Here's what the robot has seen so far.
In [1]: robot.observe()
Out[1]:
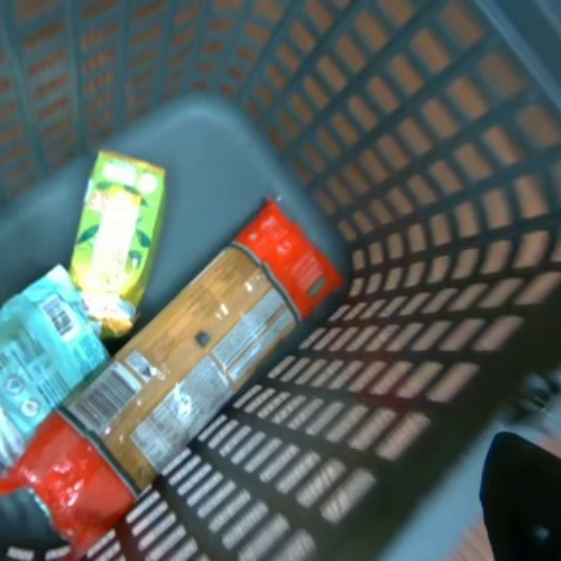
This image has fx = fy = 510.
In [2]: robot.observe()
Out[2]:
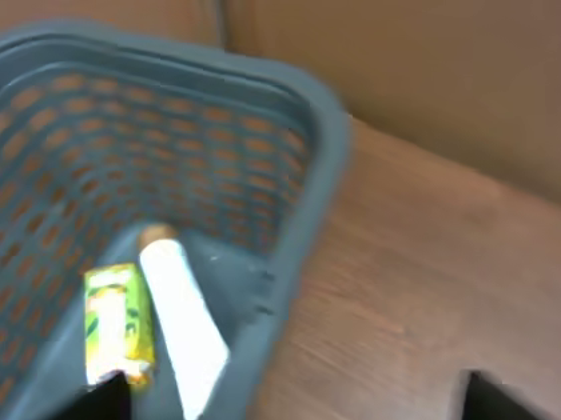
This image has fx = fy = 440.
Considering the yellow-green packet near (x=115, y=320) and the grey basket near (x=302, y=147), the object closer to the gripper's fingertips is the grey basket.
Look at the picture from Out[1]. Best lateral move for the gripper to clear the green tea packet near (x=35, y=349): right.
